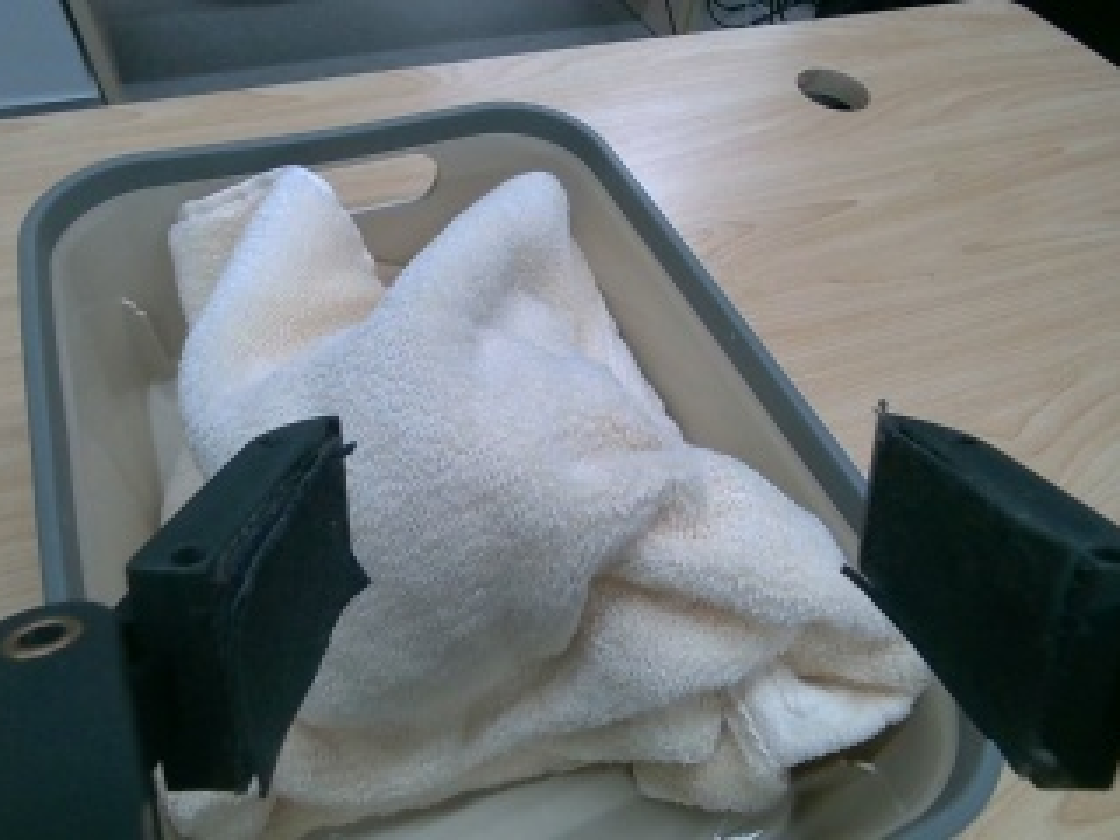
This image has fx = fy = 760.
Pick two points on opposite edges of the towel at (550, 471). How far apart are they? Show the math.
Actual span ≈ 19.3 cm
Opposite edges: (547, 772), (554, 181)
Span in pixels = √((554 - 547)² + (772 - 181)²) = 591 px
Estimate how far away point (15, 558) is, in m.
0.255
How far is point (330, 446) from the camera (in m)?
0.091
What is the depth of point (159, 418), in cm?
28.8
